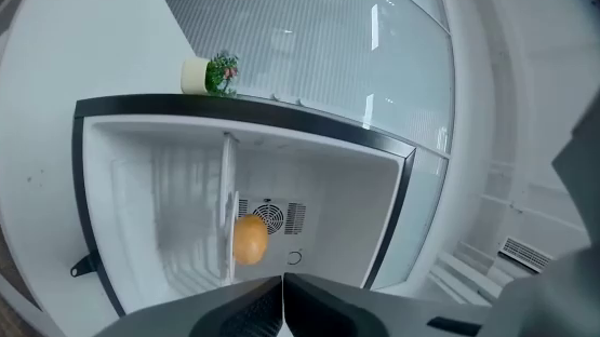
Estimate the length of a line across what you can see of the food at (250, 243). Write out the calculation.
Physical size ~ 7.9 cm
Edges: (250, 215), (250, 264)
Size in pixels = 264 - 215 = 49 px
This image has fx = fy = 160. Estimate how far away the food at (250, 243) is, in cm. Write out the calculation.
Depth = focal length * physical size / size in pixels = 160 * 7.9 / 49 = 25.8 cm
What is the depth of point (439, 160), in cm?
89.6
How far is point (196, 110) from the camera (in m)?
0.131
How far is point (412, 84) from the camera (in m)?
0.710
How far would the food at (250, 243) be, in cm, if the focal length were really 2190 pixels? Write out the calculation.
Depth = focal length * physical size / size in pixels = 2190 * 7.9 / 49 = 353.1 cm
